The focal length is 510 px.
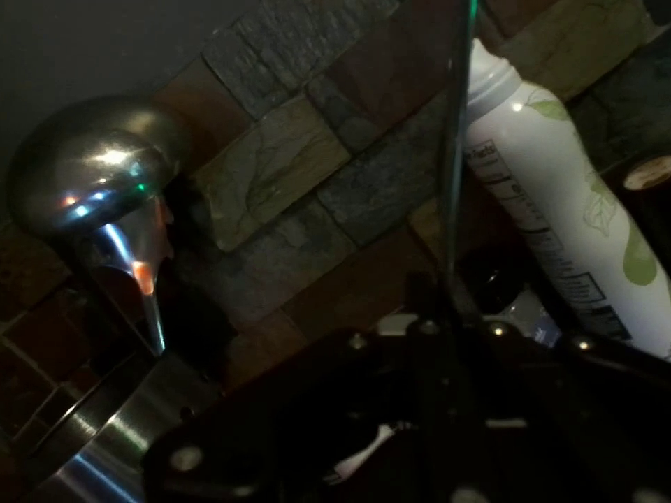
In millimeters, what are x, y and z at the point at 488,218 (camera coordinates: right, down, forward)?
(90, -20, 303)

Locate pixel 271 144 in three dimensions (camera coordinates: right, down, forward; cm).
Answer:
(-3.6, -6.1, 29.3)

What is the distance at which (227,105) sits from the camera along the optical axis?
289 mm

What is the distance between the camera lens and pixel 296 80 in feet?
0.922

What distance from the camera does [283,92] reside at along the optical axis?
0.930 ft

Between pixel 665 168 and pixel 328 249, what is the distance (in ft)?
0.619

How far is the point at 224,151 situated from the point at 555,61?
18.7 centimetres

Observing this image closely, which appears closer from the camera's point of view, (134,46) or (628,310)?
(628,310)

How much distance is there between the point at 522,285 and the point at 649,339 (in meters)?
0.071

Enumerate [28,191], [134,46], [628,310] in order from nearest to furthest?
[28,191]
[628,310]
[134,46]

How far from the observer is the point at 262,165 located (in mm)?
297

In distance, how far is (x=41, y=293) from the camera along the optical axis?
335 mm

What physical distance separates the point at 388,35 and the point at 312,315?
17.4 centimetres

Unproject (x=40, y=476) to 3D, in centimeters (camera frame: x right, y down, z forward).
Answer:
(-13.8, 10.6, 24.1)

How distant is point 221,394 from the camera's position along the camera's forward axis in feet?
0.989

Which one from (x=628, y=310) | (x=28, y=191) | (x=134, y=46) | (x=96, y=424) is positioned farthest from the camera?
(x=96, y=424)

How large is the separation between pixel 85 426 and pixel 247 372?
0.108 m

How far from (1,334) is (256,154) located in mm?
214

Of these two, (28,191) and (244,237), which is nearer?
(28,191)

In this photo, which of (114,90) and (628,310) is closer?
(628,310)

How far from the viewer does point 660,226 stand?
0.894ft

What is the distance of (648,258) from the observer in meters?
0.262

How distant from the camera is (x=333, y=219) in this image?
31.0 centimetres
